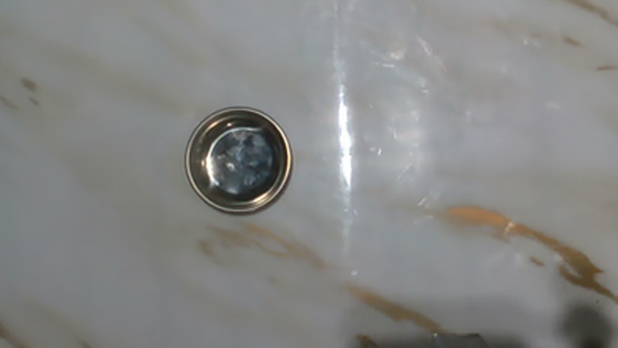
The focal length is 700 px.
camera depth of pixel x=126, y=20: 42.9 cm
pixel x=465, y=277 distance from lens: 40.0 cm
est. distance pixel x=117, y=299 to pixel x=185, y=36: 16.0 cm
